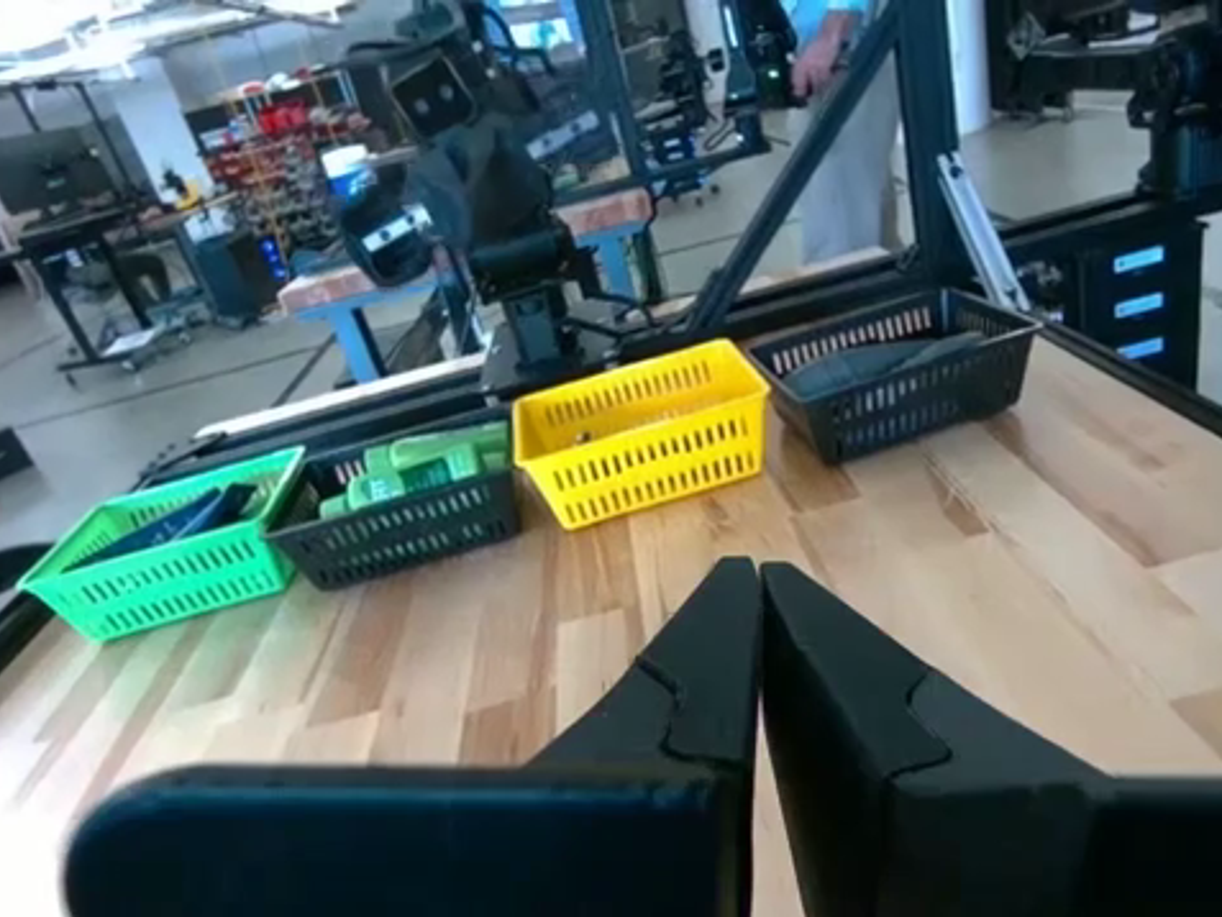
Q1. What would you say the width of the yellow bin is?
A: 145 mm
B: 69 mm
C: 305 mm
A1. A

